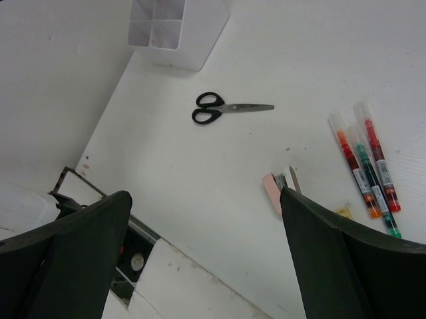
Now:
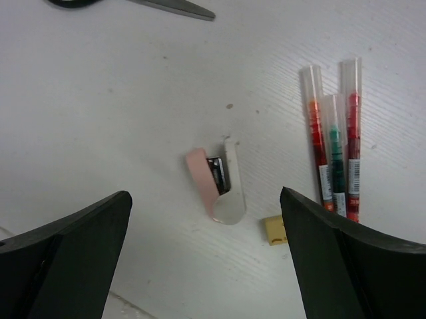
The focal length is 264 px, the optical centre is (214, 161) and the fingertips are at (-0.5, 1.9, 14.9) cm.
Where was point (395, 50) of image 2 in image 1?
[392, 89]
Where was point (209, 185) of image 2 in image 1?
[276, 193]
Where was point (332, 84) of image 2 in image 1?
[351, 120]
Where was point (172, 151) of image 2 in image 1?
[257, 182]
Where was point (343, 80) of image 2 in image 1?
[357, 115]
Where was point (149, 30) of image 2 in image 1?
[241, 122]
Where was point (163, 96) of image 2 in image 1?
[250, 153]
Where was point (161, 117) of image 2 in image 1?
[249, 164]
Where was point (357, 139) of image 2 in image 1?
[378, 147]
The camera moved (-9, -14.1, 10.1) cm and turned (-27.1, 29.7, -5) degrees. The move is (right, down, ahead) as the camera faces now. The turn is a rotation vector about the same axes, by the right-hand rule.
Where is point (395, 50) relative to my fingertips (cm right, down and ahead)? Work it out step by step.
Same point in image 1: (392, 89)
Lens distortion: small
Without the rotation = (392, 89) rotated by (27.1, -29.7, 5) degrees = (263, -33)
Parallax in x = 263 - 395 = -132 px
Pixels from centre = 263 - 214 = 49 px
Depth = (focal length * move right - pixels from centre * move ahead) / parallax = (264 * (-9) - 49 * 10.1) / (-132) = (-2376 - 494.9) / (-132) = -2870.9 / (-132) = 21.7 cm
Right of the camera ~ 15.1 cm
Down from the camera ~ -9.3 cm
Offset = (right, down, depth) - fingertips = (15.1, -9.3, 21.7) - (-0.5, 1.9, 14.9) = (15.6, -11.2, 6.8) cm
Between the fingers? no
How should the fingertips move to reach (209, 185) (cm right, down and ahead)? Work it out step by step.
Same point in image 1: (276, 193)
Lens distortion: small
Without the rotation = (276, 193) rotated by (27.1, -29.7, 5) degrees = (135, 60)
Parallax in y = 60 - 185 = -125 px
Pixels from centre = 60 - 161 = -101 px
Depth = (focal length * move down - pixels from centre * move ahead) / parallax = (264 * (-14.1) - (-101) * 10.1) / (-125) = (-3722.4 - (-1020.1)) / (-125) = -2702.3 / (-125) = 21.6 cm
Right of the camera = (x - centre x) * depth / focal length = (209 - 214) * 21.6 / 264 = -0.4 cm
Down from the camera = (y - centre y) * depth / focal length = (185 - 161) * 21.6 / 264 = 2.0 cm
Offset = (right, down, depth) - fingertips = (-0.4, 2.0, 21.6) - (-0.5, 1.9, 14.9) = (0.1, 0.1, 6.7) cm
Between the fingers? no
